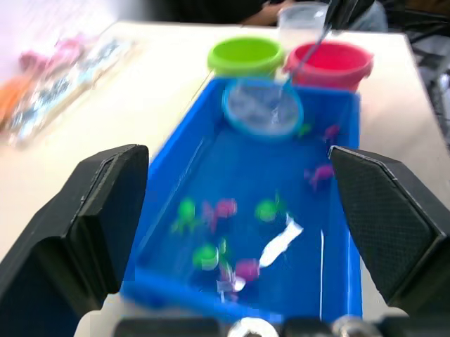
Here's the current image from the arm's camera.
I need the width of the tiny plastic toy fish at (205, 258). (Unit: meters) Maybe 0.025m.
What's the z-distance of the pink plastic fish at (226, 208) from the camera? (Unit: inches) Maybe 11.8in.
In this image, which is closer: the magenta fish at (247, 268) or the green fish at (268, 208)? The closer one is the magenta fish.
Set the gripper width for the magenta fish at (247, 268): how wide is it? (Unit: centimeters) Around 2.1cm, I'd say.
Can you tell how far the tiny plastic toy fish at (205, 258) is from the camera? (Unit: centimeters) Around 25.8cm.
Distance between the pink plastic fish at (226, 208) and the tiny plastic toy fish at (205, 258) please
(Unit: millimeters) Estimated: 61mm.
